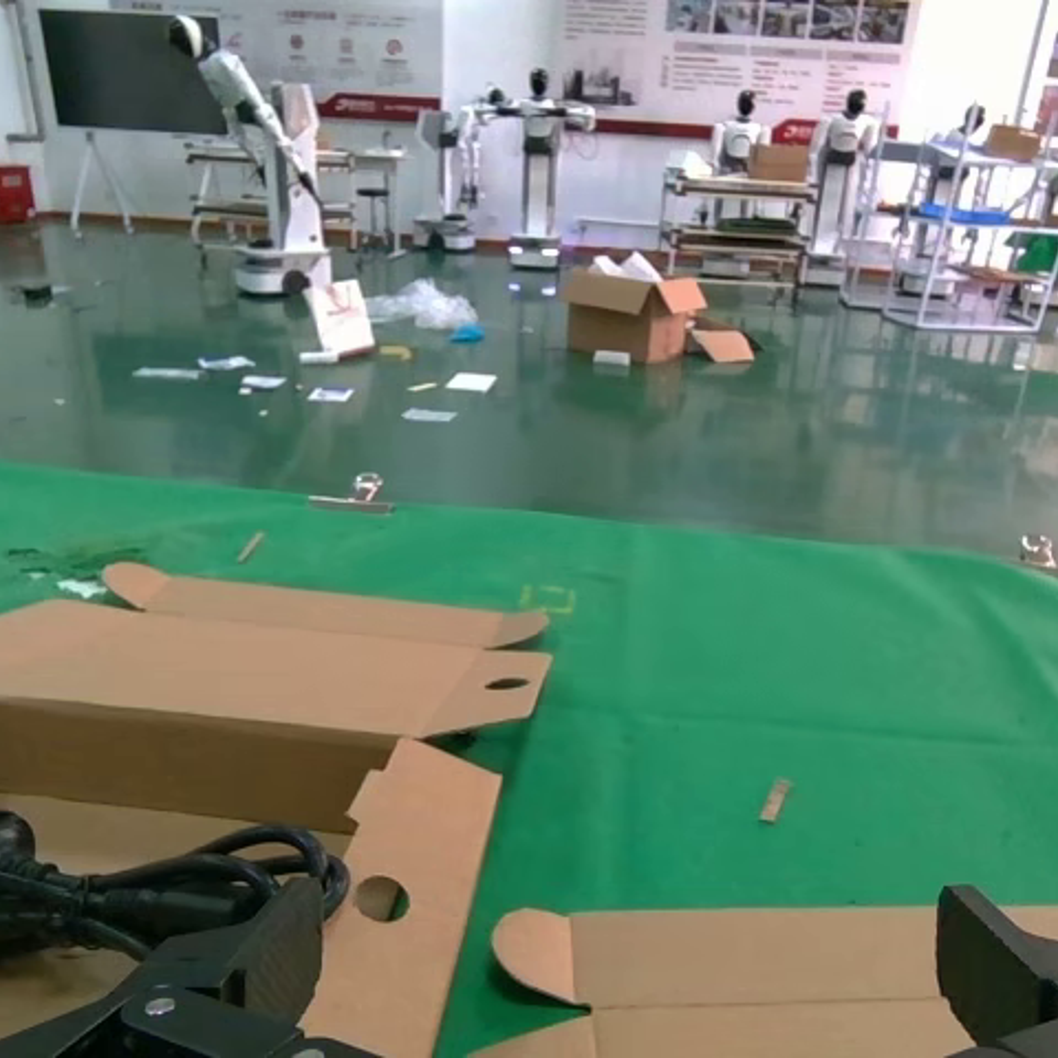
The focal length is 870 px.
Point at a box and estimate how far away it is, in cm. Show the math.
Pixel: (633, 318)
Endpoints: (569, 312), (685, 322)
Apparent span = √((685 − 569)² + (322 − 312)²) = 116 px
Real span ≈ 55.1 cm
Distance = focal length × real span / apparent span = 870 × 55.1 / 116 = 413.2 cm
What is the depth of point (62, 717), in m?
0.40
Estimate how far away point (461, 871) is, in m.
0.32
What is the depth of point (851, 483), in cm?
288.4
